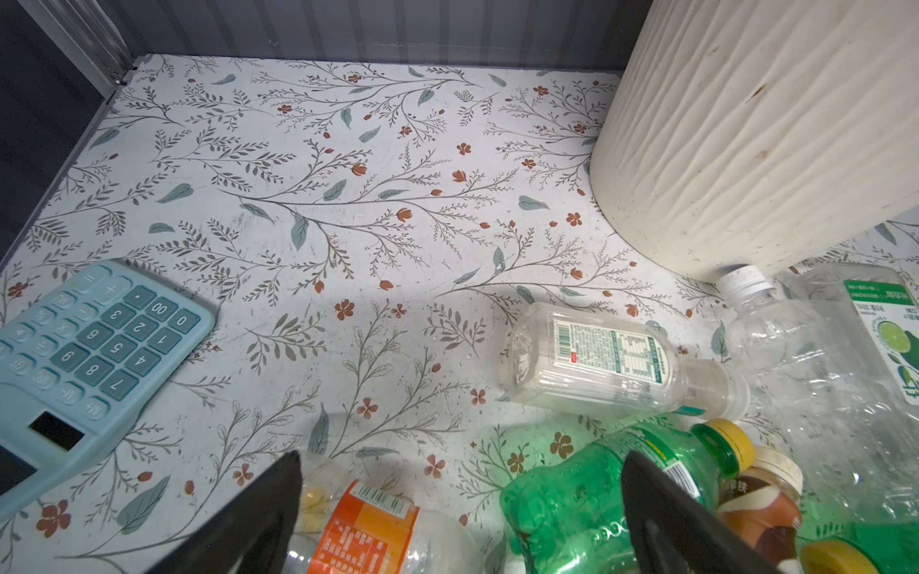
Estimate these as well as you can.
Locate the light blue calculator at column 94, row 347 first; is the green bottle at column 563, row 509 on its left or right side in the image?
1: left 2: right
2: right

Considering only the image's vertical axis, to reach the light blue calculator at column 94, row 347, which way does the green bottle at column 563, row 509 need to move?
1: down 2: up
2: up

Does 20 millimeters of forward motion undershoot the green bottle at column 563, row 509, in terms of where the gripper's fingertips end up?
1: No 2: Yes
2: Yes

